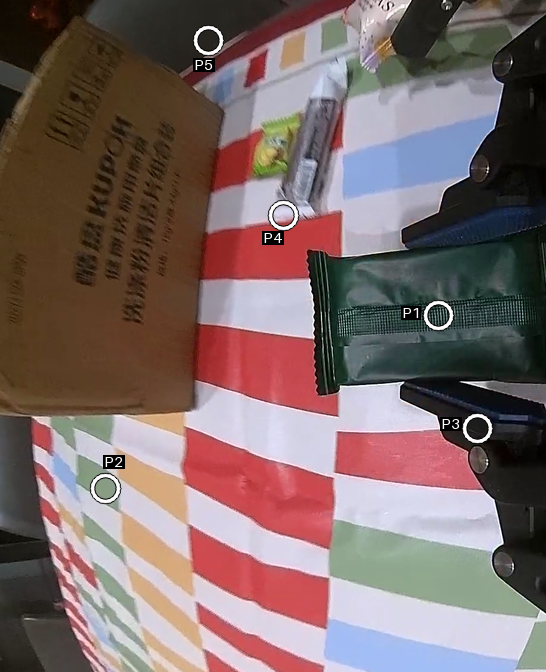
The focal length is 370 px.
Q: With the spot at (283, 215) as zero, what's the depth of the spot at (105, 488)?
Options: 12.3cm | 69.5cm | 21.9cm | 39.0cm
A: 12.3cm
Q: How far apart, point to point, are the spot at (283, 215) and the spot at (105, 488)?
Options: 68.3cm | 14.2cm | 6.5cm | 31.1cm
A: 31.1cm
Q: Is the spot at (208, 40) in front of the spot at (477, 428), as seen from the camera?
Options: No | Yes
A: No
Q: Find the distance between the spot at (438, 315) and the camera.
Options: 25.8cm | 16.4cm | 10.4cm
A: 10.4cm
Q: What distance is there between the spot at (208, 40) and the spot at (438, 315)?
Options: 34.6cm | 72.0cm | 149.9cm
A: 72.0cm
